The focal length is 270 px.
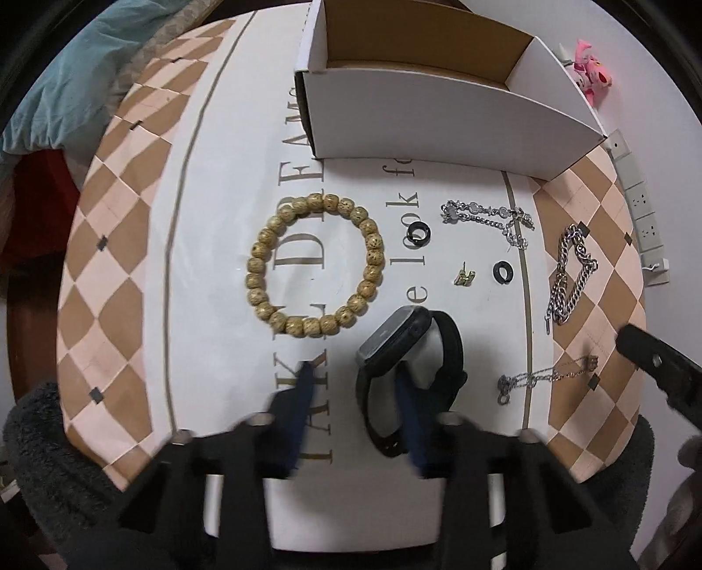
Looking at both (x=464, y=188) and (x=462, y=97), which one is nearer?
(x=462, y=97)

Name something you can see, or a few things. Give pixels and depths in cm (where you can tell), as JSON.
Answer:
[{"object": "silver bracelet", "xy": [487, 216]}, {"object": "open white box", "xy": [438, 101], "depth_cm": 9.7}, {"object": "black smartwatch", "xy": [407, 346], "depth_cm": 11.1}, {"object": "heavy silver chain", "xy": [570, 272]}, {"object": "small gold charm", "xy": [464, 277], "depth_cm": 14.4}, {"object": "wooden bead bracelet", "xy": [316, 265]}]

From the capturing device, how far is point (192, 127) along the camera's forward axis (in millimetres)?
153

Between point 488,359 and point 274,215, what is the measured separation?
0.488 ft

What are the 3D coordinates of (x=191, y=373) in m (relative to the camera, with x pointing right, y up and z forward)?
(-0.094, -0.044, 0.133)

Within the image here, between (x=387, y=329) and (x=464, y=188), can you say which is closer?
(x=387, y=329)

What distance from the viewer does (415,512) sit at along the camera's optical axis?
0.128 meters

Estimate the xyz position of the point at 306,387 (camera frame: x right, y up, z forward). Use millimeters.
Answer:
(-19, -36, 104)

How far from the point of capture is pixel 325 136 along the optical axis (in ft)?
0.420

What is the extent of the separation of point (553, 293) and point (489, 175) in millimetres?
91

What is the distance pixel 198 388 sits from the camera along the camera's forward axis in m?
0.133

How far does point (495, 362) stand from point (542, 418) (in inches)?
2.46

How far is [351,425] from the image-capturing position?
0.439ft

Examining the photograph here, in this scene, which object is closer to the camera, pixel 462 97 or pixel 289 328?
pixel 462 97

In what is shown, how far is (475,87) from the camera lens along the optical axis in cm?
8.4

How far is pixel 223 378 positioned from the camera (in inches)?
5.28

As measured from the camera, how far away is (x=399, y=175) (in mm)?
150

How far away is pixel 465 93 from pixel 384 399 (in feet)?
0.520
